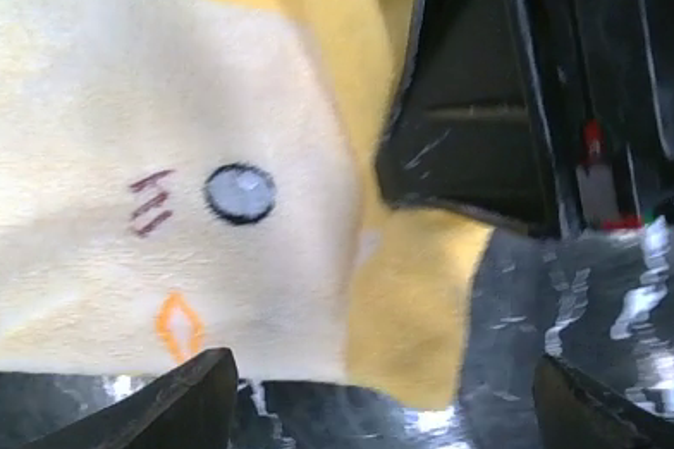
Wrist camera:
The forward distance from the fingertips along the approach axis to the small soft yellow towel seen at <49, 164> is 7.0 cm.
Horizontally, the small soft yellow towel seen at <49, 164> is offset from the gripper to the left.
